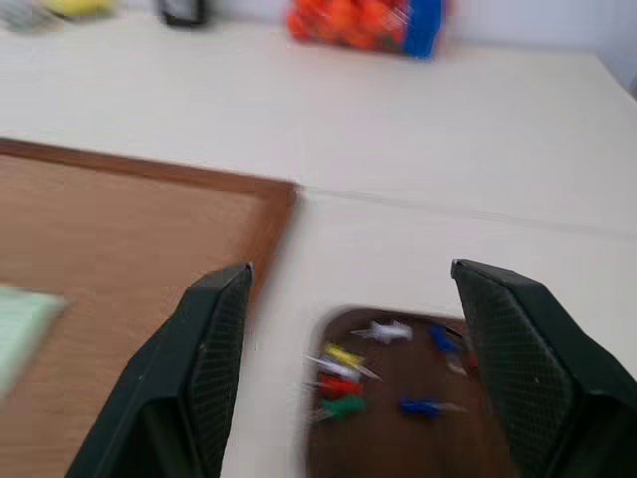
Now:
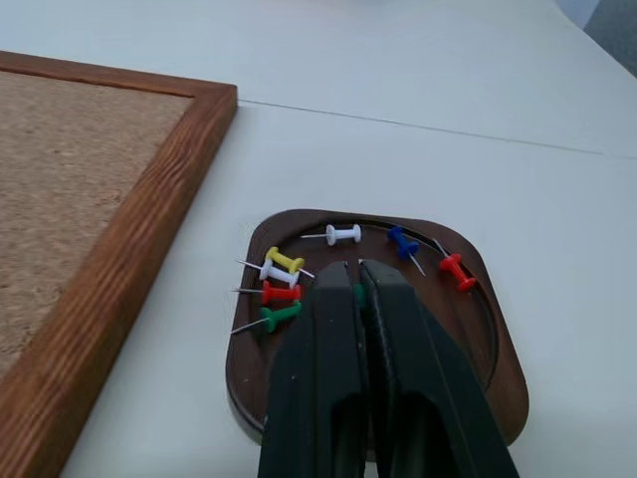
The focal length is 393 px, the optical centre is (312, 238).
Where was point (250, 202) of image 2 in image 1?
[310, 295]
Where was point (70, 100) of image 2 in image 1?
[163, 199]
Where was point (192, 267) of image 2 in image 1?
[264, 357]
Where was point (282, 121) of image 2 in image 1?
[335, 212]
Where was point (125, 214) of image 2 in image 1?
hidden
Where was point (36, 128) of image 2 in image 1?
[140, 229]
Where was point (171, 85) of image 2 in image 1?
[243, 182]
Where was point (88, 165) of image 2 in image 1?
[181, 264]
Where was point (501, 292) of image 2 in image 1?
hidden
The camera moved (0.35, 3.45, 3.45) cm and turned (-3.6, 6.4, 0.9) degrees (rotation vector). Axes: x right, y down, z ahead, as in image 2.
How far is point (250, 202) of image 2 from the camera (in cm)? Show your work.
In image 1: (310, 295)
Lens distortion: small
Corrected for the turn = (310, 295) rotated by (3.6, -6.4, -0.9) degrees = (267, 271)
Parallax in y = 271 - 202 = 69 px
Pixels from centre = 271 - 238 = 33 px
Depth = (focal length × move down - pixels from centre × move ahead) / parallax = (393 × 3.45 - 33 × 3.45) / 69 = (1355.85 - 113.85) / 69 = 1242 / 69 = 18.0 cm
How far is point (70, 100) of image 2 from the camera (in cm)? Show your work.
In image 1: (163, 199)
Lens distortion: small
Corrected for the turn = (163, 199) rotated by (3.6, -6.4, -0.9) degrees = (108, 174)
Parallax in y = 174 - 100 = 74 px
Pixels from centre = 174 - 238 = -64 px
Depth = (focal length × move down - pixels from centre × move ahead) / parallax = (393 × 3.45 - (-64) × 3.45) / 74 = (1355.85 - (-220.8)) / 74 = 1576.65 / 74 = 21.3 cm
